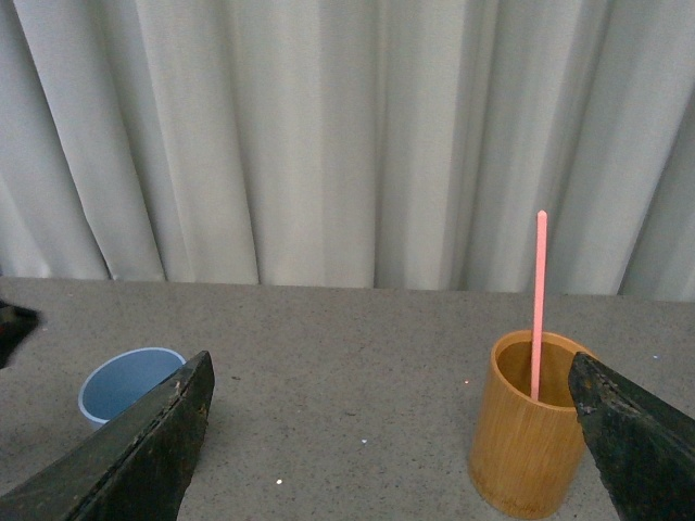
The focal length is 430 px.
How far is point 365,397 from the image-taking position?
451mm

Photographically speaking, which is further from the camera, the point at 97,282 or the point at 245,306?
the point at 97,282

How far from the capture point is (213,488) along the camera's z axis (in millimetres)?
365

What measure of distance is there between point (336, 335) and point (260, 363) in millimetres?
98

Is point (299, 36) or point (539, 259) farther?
point (299, 36)

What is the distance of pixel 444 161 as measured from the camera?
1.751ft

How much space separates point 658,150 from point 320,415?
49.6cm

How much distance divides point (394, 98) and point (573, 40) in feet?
0.660

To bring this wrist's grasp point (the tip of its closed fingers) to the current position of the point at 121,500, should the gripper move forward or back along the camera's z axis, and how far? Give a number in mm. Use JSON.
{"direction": "back", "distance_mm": 34}

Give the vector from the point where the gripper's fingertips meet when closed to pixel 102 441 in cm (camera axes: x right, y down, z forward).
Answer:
(-4.8, 0.6, -3.0)

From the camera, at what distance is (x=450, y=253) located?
61.0 cm

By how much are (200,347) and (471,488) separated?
334 mm

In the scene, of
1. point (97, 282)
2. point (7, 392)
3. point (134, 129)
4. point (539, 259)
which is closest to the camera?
point (539, 259)

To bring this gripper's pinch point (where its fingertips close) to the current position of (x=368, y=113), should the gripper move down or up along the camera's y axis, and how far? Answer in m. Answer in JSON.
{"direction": "up", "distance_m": 0.206}

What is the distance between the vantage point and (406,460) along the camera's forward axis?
38.8 cm

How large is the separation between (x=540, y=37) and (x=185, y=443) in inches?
21.43

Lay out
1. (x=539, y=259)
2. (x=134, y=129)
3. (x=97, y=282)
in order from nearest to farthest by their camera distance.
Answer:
1. (x=539, y=259)
2. (x=134, y=129)
3. (x=97, y=282)

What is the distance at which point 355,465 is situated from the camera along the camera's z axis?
1.259ft

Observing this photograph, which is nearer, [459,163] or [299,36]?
[299,36]

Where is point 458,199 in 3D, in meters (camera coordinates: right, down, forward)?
(0.147, -0.088, 0.573)

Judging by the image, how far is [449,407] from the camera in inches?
17.31

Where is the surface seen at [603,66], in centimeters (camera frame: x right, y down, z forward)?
(30.7, -23.9, 51.4)

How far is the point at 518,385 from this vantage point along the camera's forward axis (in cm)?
35.8

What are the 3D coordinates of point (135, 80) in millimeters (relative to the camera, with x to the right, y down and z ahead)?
(-260, -226, 524)

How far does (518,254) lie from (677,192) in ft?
0.708

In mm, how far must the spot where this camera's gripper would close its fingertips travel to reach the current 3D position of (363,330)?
450

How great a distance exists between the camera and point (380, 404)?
444mm
